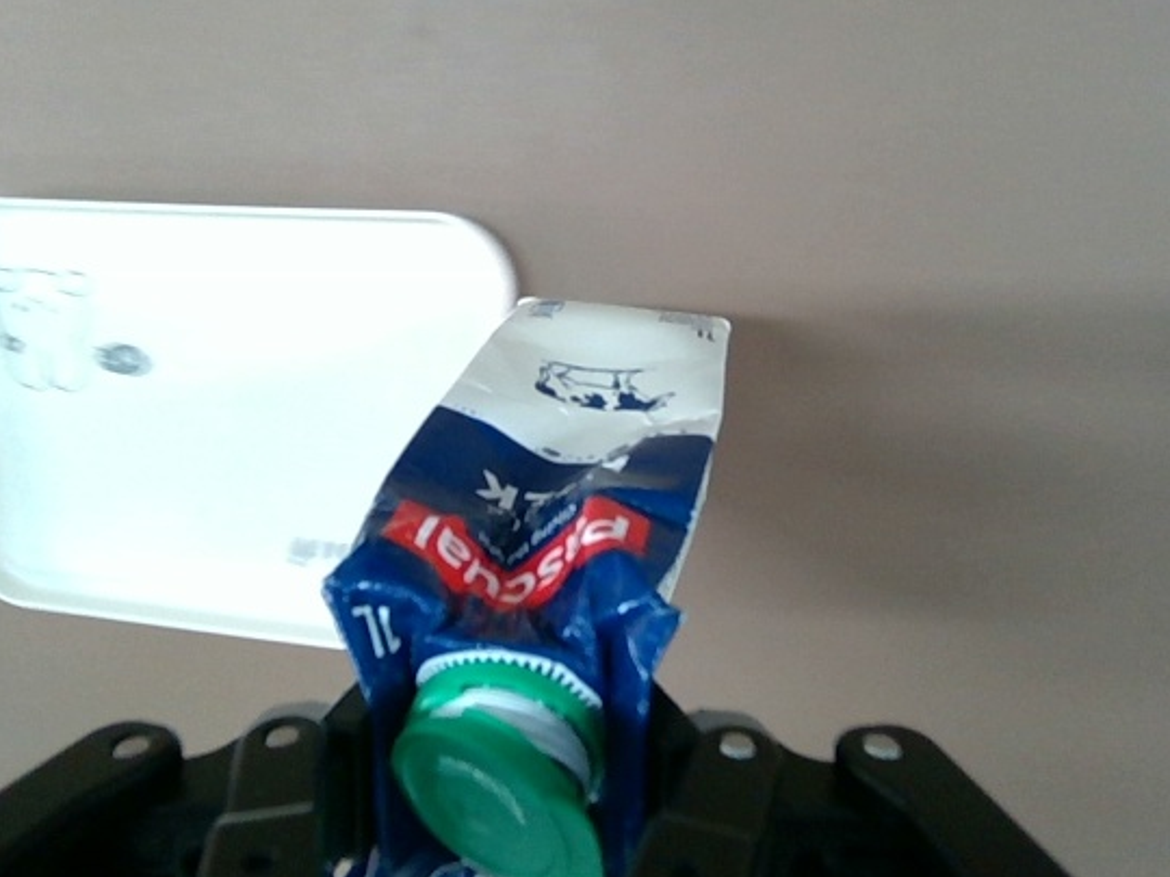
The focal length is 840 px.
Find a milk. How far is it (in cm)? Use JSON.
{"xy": [547, 492], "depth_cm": 15.5}
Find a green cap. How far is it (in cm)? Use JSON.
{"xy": [505, 765], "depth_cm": 11.3}
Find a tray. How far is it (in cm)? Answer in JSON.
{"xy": [200, 427], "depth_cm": 42.3}
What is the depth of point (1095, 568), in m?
0.360
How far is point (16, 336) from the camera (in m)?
0.431
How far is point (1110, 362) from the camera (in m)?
0.339
